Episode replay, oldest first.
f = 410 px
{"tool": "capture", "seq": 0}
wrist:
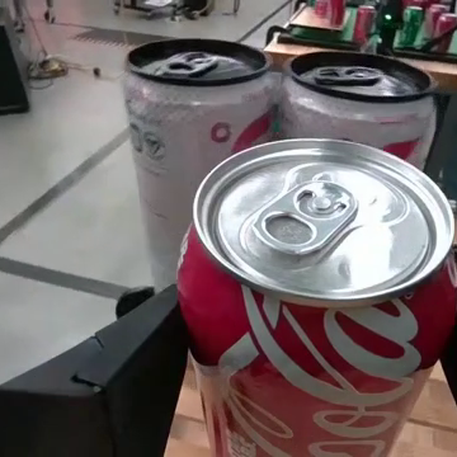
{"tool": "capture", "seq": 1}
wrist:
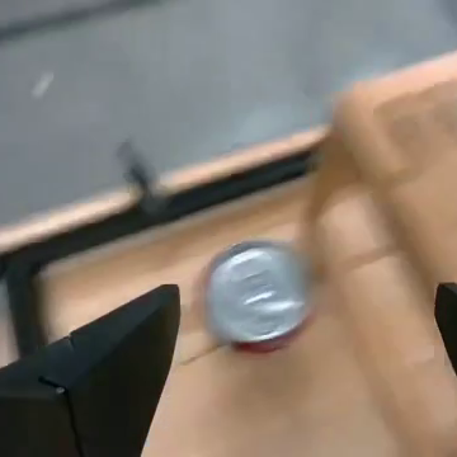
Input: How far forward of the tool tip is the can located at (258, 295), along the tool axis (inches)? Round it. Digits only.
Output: 4
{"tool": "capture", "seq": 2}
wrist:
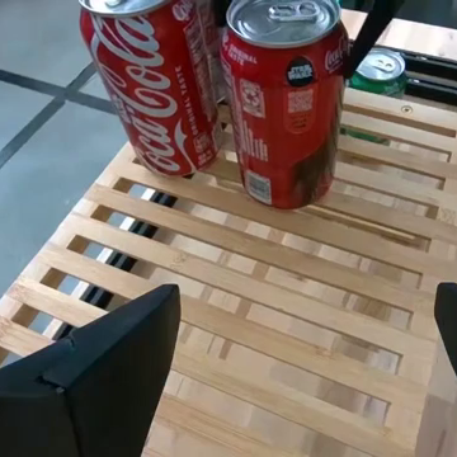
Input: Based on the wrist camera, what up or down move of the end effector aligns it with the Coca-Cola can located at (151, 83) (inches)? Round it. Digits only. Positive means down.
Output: -2
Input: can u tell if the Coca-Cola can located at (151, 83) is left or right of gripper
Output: left
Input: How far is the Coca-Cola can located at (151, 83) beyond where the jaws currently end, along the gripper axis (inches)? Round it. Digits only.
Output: 6
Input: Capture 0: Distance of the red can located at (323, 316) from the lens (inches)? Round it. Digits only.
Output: 3
